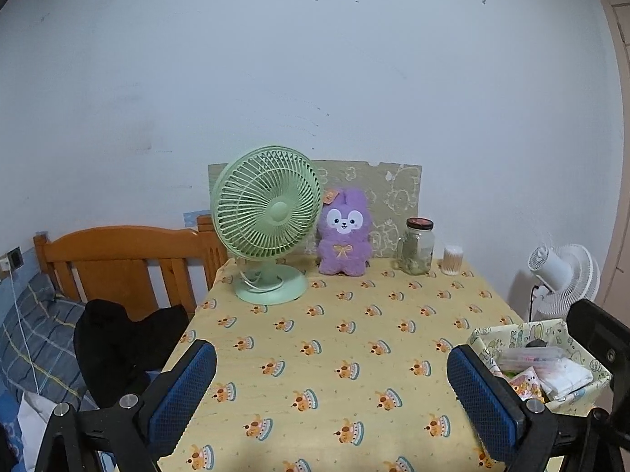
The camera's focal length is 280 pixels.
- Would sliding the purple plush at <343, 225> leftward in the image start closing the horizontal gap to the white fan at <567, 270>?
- no
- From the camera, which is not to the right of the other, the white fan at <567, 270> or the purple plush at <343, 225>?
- the purple plush
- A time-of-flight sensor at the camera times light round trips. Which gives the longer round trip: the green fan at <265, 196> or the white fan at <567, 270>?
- the white fan
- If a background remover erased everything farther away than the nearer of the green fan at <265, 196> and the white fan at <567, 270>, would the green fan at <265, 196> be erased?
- no
